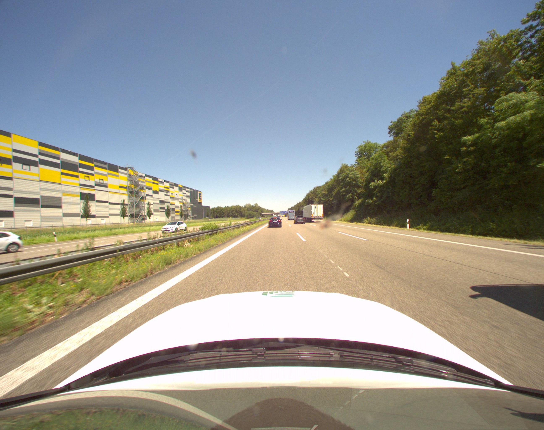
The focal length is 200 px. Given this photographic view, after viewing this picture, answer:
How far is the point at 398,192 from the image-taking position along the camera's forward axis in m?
29.2

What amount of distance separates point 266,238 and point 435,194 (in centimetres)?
1863

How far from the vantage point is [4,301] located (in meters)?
3.60

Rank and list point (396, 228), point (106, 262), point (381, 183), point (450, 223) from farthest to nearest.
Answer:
1. point (381, 183)
2. point (396, 228)
3. point (450, 223)
4. point (106, 262)

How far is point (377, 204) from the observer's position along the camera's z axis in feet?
112

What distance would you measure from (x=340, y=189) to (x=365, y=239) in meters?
44.3

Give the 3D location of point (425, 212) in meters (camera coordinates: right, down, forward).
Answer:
(17.19, -0.17, 23.29)

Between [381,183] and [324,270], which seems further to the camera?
[381,183]

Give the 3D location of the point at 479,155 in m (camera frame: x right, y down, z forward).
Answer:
(18.72, -5.27, 18.73)

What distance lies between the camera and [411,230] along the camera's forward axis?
18.9 metres

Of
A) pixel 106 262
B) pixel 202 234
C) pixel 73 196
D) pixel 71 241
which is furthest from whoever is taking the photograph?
pixel 73 196

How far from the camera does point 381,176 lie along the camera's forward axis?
35351 millimetres

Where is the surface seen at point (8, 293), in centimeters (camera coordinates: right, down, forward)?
(-513, 151, 390)

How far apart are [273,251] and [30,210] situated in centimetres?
9334

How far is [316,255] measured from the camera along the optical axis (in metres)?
7.79

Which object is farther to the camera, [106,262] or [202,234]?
[202,234]

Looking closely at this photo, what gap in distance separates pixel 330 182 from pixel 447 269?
212 ft

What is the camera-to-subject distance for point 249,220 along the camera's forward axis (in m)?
37.0

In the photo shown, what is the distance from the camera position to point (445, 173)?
66.7 ft

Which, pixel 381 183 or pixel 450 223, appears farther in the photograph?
pixel 381 183

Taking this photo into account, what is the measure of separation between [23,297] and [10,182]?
91.2m

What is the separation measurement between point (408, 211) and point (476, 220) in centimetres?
1184

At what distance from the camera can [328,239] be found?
1298 cm
